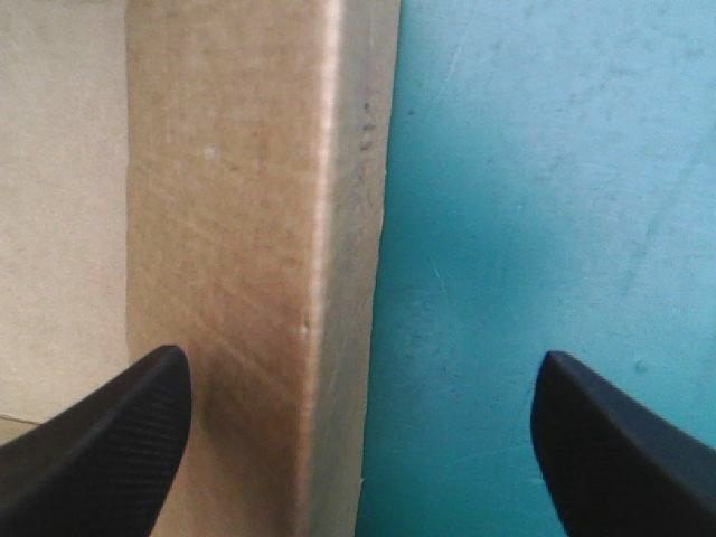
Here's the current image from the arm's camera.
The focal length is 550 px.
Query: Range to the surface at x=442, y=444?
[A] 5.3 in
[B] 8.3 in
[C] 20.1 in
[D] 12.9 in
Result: [B] 8.3 in
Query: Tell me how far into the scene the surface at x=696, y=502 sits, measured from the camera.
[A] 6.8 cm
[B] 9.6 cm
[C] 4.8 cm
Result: [A] 6.8 cm
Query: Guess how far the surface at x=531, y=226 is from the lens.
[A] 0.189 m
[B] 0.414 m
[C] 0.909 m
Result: [A] 0.189 m
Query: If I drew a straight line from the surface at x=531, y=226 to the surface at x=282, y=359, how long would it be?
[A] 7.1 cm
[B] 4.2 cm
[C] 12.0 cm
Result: [C] 12.0 cm
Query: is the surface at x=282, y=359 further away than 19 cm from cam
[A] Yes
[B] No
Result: [B] No
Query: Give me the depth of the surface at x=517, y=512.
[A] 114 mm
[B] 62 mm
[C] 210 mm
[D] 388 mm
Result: [C] 210 mm
